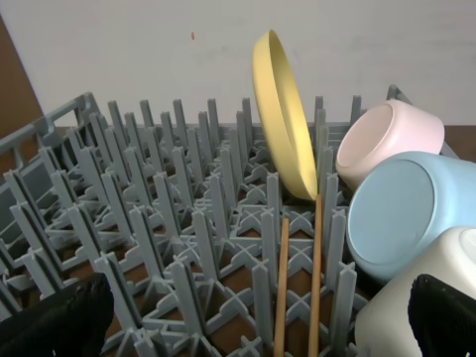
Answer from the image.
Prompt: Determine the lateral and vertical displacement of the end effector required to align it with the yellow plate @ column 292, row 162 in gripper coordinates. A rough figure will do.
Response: Right 3 centimetres, then down 4 centimetres.

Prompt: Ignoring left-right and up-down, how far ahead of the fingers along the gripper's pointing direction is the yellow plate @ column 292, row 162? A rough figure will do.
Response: 19 centimetres.

